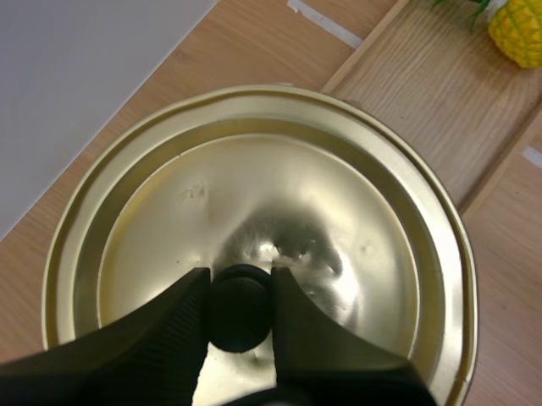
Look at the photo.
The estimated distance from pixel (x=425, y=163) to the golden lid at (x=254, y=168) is 6.9 cm.
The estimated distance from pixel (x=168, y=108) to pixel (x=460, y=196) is 24.4 cm.
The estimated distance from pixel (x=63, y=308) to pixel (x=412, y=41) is 33.3 cm.
